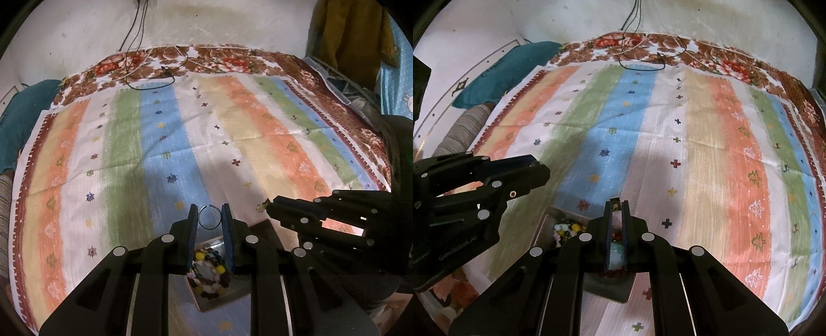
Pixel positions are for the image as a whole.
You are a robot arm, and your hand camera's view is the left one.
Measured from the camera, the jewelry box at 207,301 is 18.6 cm away.
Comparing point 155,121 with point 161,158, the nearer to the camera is point 161,158.
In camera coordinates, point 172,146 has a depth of 35.9 cm.
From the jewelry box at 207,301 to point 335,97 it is 125.9 cm.
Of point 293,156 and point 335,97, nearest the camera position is point 293,156.
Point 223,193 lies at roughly 30.5 cm from the camera.
